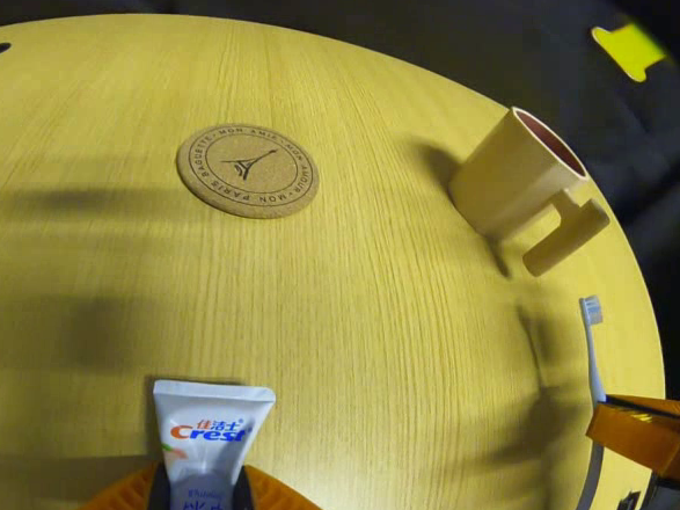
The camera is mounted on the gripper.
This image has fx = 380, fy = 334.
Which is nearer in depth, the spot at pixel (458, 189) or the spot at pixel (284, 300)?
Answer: The spot at pixel (284, 300).
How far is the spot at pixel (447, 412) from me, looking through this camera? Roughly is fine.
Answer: 0.19 m.
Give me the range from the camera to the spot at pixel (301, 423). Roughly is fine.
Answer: 0.15 m.
